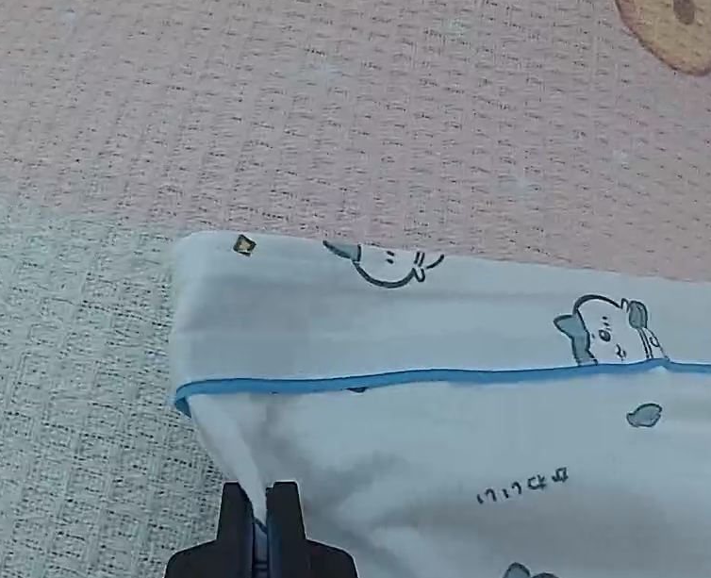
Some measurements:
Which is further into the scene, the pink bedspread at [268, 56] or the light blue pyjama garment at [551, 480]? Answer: The pink bedspread.
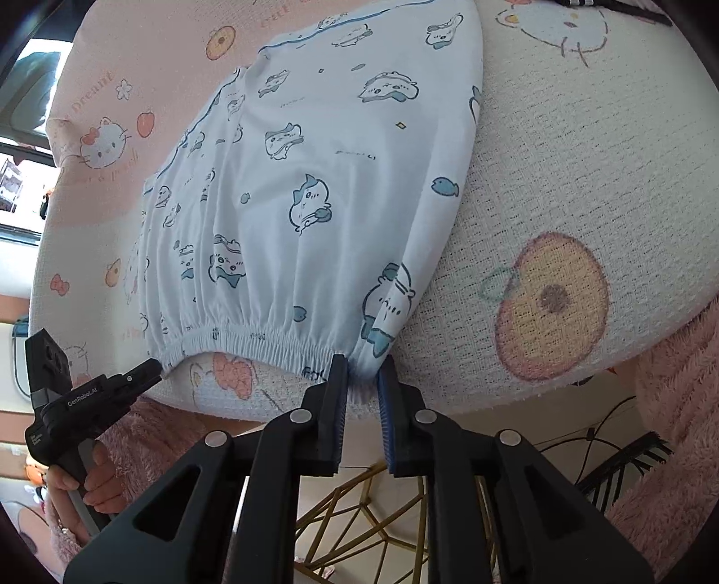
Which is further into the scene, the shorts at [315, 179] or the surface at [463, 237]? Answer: The shorts at [315, 179].
